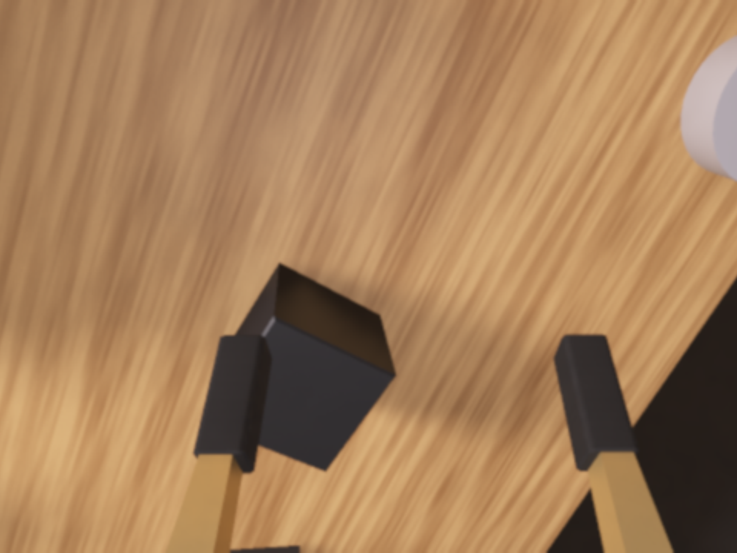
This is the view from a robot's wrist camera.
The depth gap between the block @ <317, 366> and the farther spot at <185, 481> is 7.0 centimeters.
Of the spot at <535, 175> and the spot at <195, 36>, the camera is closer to the spot at <195, 36>.
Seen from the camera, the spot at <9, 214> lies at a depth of 20.2 centimeters.
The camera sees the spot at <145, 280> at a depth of 21.6 centimeters.
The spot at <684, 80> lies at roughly 20.6 centimeters from the camera.
